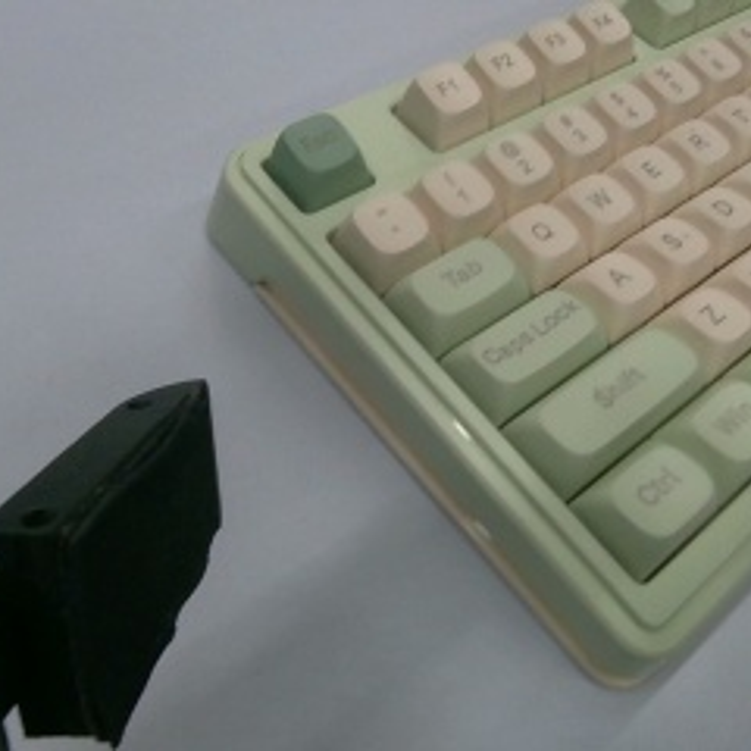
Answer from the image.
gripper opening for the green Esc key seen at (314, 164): 20 mm.
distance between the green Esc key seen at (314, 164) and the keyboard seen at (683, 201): 91 mm.
